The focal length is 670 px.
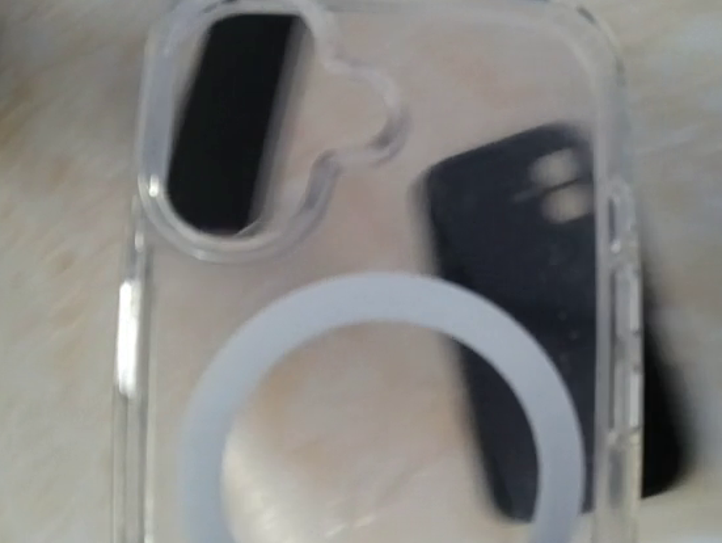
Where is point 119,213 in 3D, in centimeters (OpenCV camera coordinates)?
(-14.0, -3.4, 37.6)

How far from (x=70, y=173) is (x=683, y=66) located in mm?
358

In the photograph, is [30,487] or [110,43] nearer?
[30,487]

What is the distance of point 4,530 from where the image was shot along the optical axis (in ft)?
1.093

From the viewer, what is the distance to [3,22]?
0.531m

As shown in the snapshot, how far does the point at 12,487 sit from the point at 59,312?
0.338 ft

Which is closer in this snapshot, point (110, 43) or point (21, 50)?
point (110, 43)

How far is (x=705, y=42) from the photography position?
26.4 centimetres

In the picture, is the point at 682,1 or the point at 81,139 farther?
the point at 81,139

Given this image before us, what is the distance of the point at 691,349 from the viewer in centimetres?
22.8

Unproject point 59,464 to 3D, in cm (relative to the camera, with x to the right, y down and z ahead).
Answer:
(-16.0, 10.3, 33.1)

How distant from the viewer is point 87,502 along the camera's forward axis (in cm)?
31.5

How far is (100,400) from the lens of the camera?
33.4 cm

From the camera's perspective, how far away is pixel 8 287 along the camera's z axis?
397mm

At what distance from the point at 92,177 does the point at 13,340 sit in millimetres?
111

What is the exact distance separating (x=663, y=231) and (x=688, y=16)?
0.348 ft

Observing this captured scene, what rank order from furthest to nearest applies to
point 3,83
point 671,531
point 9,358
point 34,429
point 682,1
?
point 3,83, point 9,358, point 34,429, point 682,1, point 671,531

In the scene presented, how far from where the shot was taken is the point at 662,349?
0.231m

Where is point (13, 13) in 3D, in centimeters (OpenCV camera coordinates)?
(-30.7, -22.7, 52.9)

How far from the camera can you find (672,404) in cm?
22.3

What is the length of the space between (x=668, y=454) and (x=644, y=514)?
23mm

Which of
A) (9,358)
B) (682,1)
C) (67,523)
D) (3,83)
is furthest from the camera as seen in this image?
(3,83)
